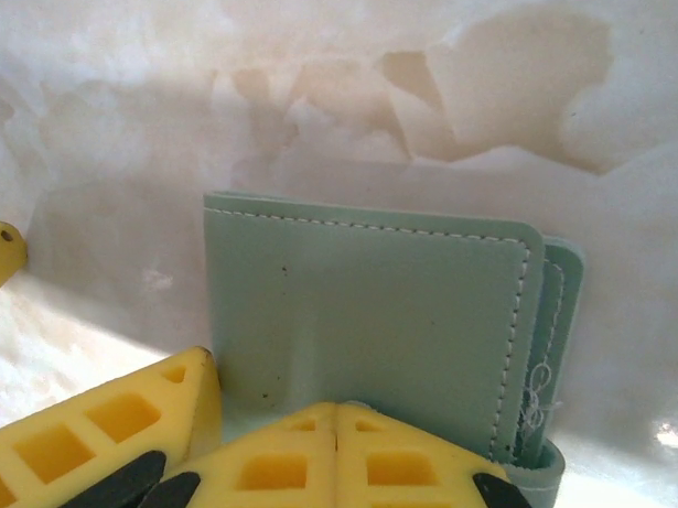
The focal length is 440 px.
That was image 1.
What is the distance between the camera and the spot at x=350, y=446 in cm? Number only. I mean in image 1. 7.1
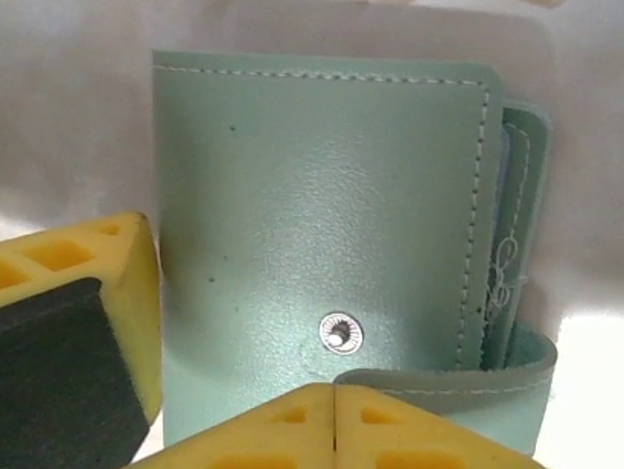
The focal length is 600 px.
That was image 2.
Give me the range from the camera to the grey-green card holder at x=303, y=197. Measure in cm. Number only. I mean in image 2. 9.7
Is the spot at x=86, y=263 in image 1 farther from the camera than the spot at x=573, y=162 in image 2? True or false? True
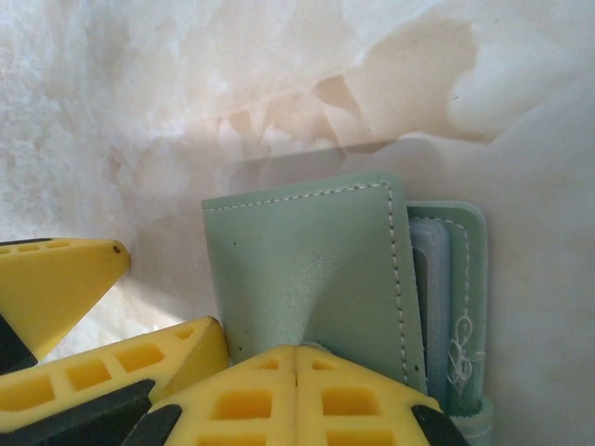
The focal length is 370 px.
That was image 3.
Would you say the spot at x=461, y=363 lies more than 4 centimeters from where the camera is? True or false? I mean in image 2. True
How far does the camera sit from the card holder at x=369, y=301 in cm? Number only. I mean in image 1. 8.4
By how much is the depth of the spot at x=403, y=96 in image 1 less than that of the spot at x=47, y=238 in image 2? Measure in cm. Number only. 2.2
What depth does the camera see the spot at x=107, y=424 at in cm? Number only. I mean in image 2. 10.5
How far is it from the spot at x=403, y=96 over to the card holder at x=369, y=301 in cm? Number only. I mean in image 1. 4.1
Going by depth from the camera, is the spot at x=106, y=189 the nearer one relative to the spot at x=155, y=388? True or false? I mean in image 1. False
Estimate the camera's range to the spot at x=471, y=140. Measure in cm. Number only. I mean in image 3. 7.6
